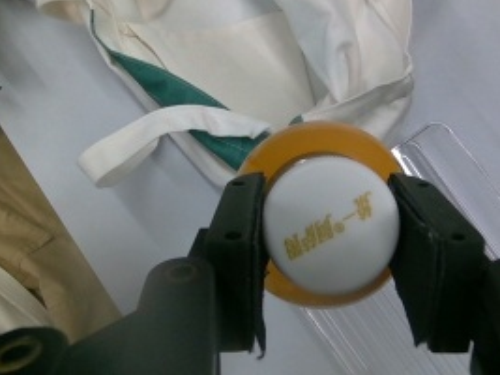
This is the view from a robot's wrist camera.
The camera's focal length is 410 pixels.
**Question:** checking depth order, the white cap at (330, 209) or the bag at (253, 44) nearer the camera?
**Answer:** the white cap

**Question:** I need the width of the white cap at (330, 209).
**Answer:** roughly 2.9 cm

